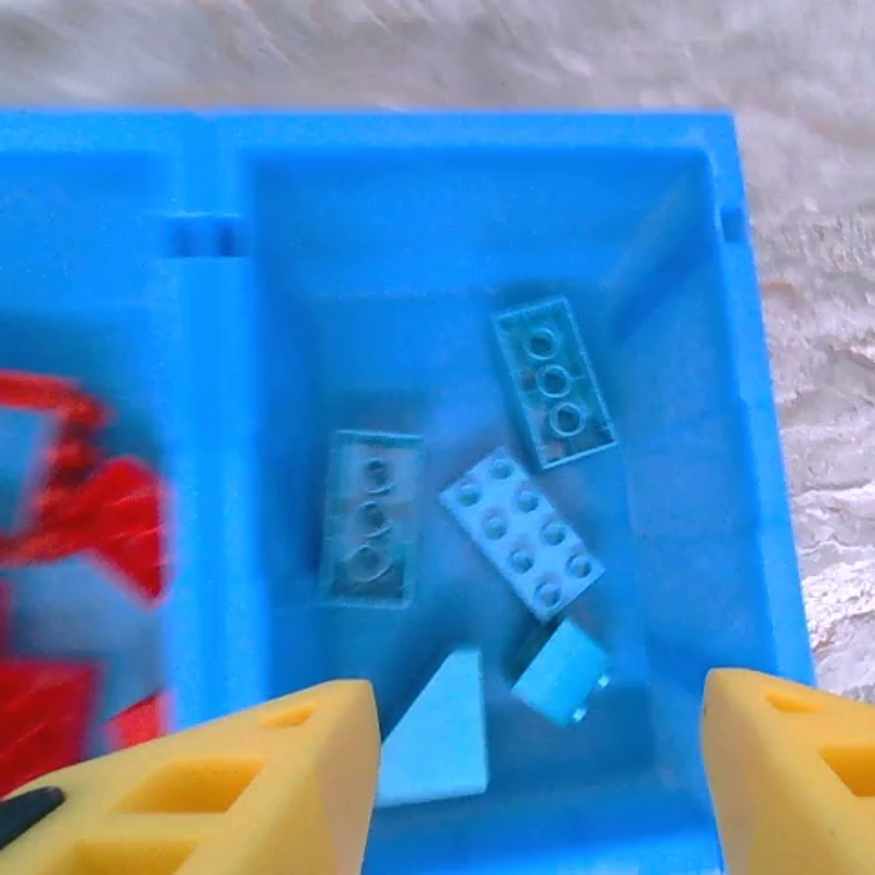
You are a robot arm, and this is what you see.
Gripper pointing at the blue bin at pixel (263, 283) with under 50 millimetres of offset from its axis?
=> Nope.
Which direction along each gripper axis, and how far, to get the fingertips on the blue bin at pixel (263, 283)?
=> Left 0.079 metres, up 0.024 metres, forward 0.139 metres.
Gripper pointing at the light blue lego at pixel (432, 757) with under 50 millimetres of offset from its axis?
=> Nope.
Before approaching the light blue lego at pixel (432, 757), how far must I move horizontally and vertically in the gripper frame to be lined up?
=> Left 0.035 metres, down 0.132 metres.
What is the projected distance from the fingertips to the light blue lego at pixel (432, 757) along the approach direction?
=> Roughly 0.105 metres.
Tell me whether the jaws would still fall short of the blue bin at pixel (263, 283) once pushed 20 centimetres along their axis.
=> Nope.
